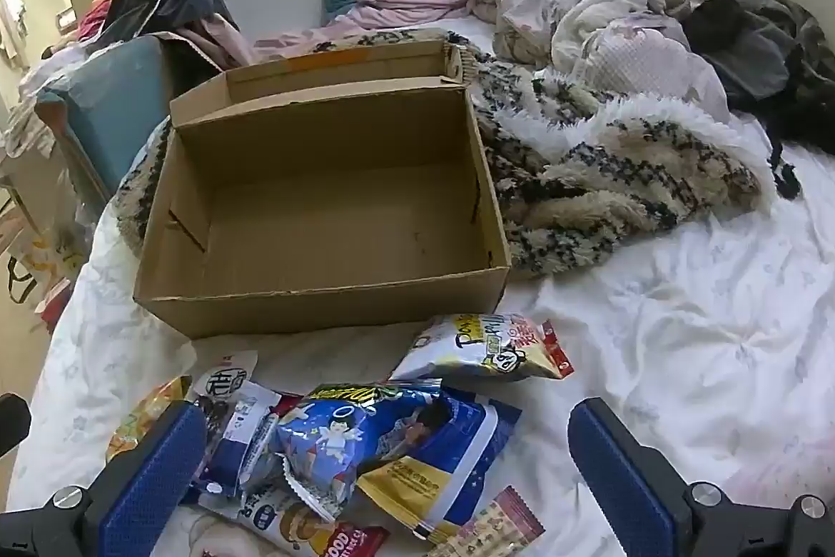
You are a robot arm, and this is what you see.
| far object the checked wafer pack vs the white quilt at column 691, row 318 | The white quilt |
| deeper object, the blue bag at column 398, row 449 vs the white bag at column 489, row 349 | The white bag |
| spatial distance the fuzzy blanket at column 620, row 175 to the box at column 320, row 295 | 309 mm |
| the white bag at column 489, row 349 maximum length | 100 mm |
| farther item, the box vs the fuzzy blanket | The fuzzy blanket |
